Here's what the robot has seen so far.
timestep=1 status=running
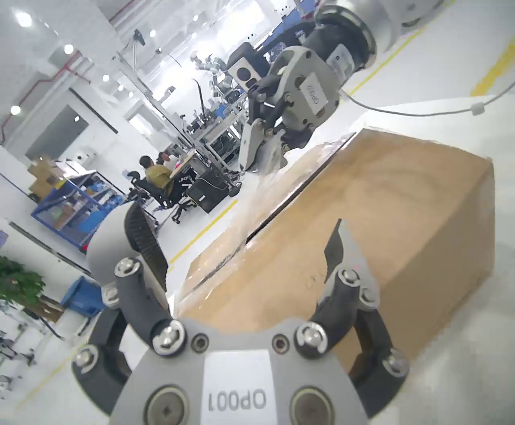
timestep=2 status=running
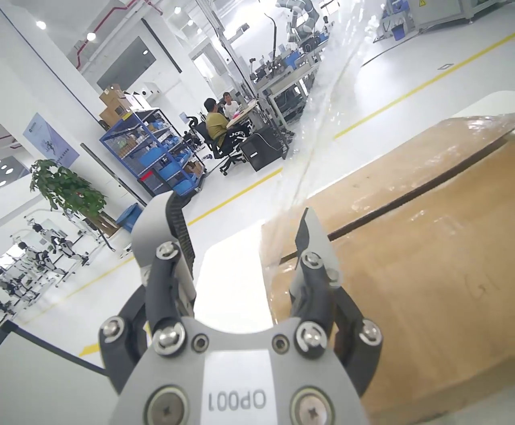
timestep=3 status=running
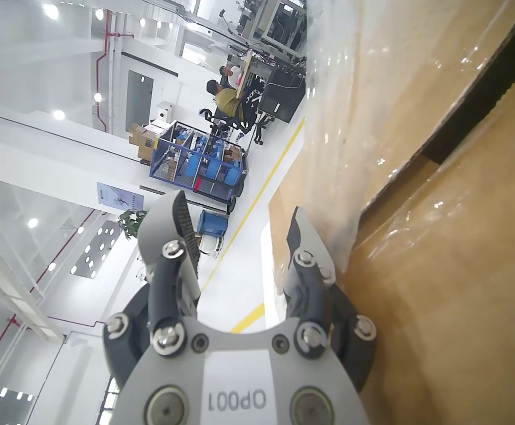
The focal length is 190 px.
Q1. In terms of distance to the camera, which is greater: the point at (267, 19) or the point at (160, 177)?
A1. My answer is the point at (160, 177).

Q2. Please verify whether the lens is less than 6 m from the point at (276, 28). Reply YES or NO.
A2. YES

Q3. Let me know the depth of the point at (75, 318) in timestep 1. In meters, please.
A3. I'd estimate 2.74 m.

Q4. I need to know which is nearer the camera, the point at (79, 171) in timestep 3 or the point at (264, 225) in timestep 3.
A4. The point at (264, 225) in timestep 3 is closest.

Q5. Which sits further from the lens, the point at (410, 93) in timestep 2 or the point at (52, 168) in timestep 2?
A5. The point at (52, 168) in timestep 2 is the farther one.

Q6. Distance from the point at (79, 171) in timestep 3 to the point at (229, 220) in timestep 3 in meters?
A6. Estimated: 2.85 m.

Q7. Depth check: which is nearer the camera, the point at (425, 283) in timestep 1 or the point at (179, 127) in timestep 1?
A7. The nearer one is the point at (425, 283) in timestep 1.

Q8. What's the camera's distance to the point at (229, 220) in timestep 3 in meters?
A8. 3.93 m from the camera.

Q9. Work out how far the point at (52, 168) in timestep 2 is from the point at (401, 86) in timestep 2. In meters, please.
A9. Around 4.85 m.

